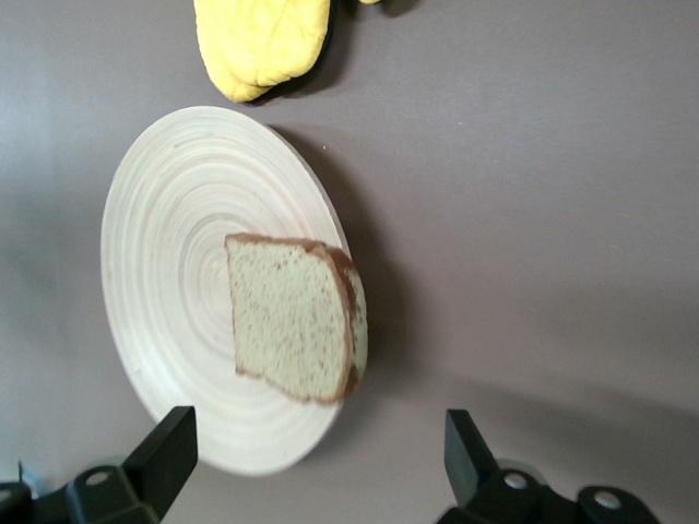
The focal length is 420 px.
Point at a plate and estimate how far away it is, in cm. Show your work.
Position in the image: (208, 175)
Edge pixels: (213, 466), (231, 110)
Size in pixels = √((231 − 213)² + (466 − 110)²) = 356 px
True size ≈ 29.7 cm
Depth = focal length × true size / size in pixels = 420 × 29.7 / 356 = 35.0 cm
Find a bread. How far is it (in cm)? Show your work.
Position in the image: (297, 292)
Edge pixels: (292, 239), (306, 401)
Size in pixels = √((306 − 292)² + (401 − 239)²) = 163 px
True size ≈ 10.9 cm
Depth = focal length × true size / size in pixels = 420 × 10.9 / 163 = 28.1 cm
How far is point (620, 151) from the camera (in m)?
0.217
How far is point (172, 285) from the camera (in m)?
0.401
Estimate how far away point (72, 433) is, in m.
0.604
